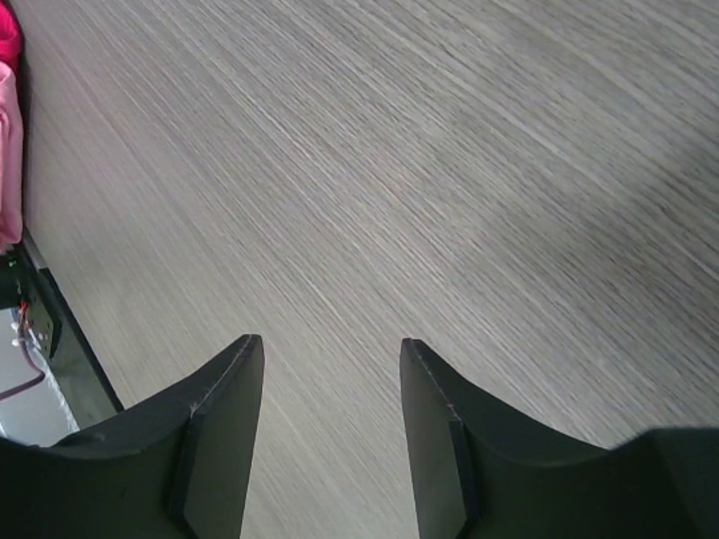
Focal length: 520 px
### what is distance of the surface at (537, 1) to the camera
166 millimeters.

### Can you tell if the surface at (336, 77) is closer to the camera than the surface at (65, 168)?
Yes.

### Depth of the surface at (667, 136) from the viewer?
149 millimeters.

### What's the camera's distance to the surface at (148, 3)?
315 millimeters.

### Camera distance of the surface at (56, 214)?
489 millimeters.

